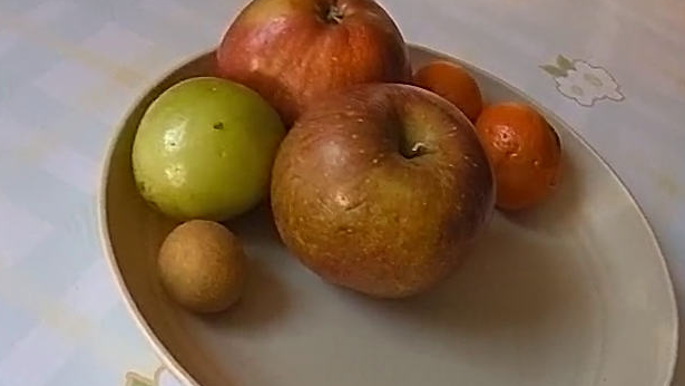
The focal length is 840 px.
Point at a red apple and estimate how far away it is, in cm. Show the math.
Location: (381, 176)
Endpoints: (287, 133), (474, 240)
Size in the image = √((474 − 287)² + (240 − 133)²) = 215 px
Actual size ≈ 6.1 cm
Distance from the camera = focal length × actual size ÷ size in the image = 840 × 6.1 ÷ 215 = 23.8 cm
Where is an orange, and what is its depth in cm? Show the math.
Location: (517, 136)
Endpoints: (508, 103), (536, 203)
Size in the image = √((536 − 508)² + (203 − 103)²) = 104 px
Actual size ≈ 3.8 cm
Distance from the camera = focal length × actual size ÷ size in the image = 840 × 3.8 ÷ 104 = 30.7 cm
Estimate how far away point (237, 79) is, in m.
0.269
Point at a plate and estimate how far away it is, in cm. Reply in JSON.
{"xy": [511, 384], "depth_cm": 25.8}
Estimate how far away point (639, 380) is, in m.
0.249
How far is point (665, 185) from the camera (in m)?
0.348
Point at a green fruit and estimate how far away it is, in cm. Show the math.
Location: (207, 136)
Endpoints: (185, 219), (225, 81)
Size in the image = √((225 − 185)² + (219 − 81)²) = 144 px
Actual size ≈ 4.4 cm
Distance from the camera = focal length × actual size ÷ size in the image = 840 × 4.4 ÷ 144 = 25.7 cm
